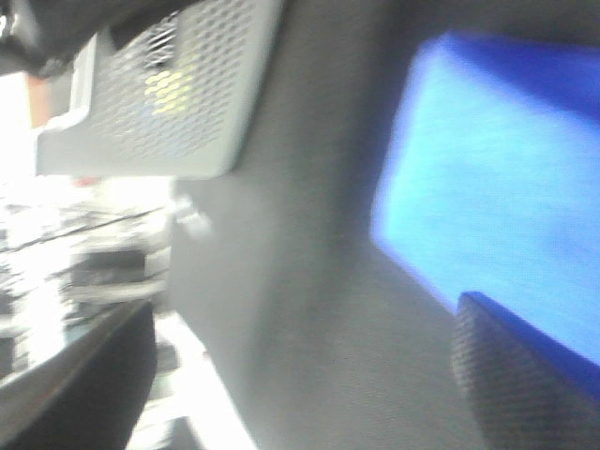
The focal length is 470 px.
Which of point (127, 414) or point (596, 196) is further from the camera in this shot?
point (596, 196)

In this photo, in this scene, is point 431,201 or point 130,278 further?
point 130,278

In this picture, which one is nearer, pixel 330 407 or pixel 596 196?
pixel 596 196

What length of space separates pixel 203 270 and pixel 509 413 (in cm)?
54.0

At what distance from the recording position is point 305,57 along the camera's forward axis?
1.301 ft

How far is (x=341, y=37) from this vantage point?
0.355m

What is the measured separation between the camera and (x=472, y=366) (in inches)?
4.33

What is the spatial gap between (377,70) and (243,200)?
231 millimetres

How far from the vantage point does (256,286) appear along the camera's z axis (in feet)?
1.575

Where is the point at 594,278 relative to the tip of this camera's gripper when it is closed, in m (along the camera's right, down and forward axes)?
(0.104, -0.006, 0.047)

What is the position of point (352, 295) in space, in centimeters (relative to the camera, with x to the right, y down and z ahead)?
(3.8, 6.4, 34.3)

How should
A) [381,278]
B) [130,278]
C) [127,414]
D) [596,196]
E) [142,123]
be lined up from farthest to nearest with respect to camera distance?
1. [130,278]
2. [142,123]
3. [381,278]
4. [596,196]
5. [127,414]

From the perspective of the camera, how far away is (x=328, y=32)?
36.8 centimetres

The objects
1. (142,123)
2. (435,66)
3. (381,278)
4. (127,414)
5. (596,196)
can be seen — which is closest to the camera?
(127,414)

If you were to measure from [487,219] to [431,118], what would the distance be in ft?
0.187

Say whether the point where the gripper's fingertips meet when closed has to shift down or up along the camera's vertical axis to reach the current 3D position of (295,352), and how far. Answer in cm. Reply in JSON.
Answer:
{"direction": "down", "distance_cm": 9.6}

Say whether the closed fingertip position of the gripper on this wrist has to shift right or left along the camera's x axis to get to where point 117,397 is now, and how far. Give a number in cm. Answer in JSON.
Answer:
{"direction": "left", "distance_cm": 3.8}

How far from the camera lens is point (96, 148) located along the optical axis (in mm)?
424

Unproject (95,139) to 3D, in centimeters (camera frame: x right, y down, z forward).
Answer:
(-18.2, -6.2, 41.8)

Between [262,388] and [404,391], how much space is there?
21.2 cm

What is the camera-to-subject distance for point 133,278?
2.512m

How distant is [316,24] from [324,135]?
0.092 meters

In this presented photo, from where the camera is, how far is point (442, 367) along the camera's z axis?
0.265 meters

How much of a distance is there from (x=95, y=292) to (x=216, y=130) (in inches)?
87.59

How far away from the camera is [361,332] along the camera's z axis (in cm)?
33.5

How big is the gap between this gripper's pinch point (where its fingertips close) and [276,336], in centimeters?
33.7

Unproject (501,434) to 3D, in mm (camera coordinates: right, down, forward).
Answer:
(42, 47, 98)
